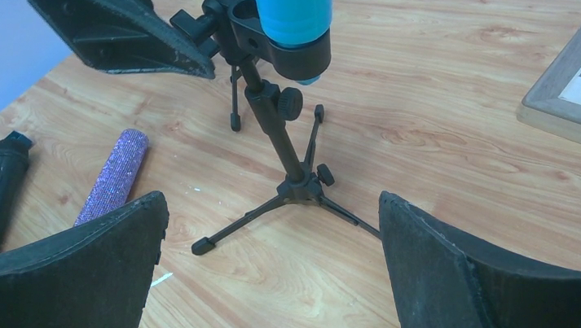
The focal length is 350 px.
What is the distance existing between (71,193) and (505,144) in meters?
0.51

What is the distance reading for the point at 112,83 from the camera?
1.950 ft

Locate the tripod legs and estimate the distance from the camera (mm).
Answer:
(283, 197), 330 mm

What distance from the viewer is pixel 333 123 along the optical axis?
15.98 inches

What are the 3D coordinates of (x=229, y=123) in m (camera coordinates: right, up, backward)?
(-0.080, 0.053, -0.454)

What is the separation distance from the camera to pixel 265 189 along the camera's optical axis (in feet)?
1.24

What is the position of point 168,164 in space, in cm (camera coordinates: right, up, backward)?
(-15.5, 0.0, -44.0)

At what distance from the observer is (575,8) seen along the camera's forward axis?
0.41 metres

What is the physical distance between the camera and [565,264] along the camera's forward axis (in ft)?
0.86

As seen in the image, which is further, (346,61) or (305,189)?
(346,61)

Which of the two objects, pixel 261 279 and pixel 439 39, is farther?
pixel 439 39

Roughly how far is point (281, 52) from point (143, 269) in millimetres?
105

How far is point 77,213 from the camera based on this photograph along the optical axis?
0.43 meters

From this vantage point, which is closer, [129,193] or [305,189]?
[305,189]

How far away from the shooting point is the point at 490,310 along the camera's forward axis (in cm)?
6.7

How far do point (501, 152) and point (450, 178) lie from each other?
0.180 ft

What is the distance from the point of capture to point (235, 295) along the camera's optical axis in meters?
0.32

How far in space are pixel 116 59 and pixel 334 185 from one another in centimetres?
23.0
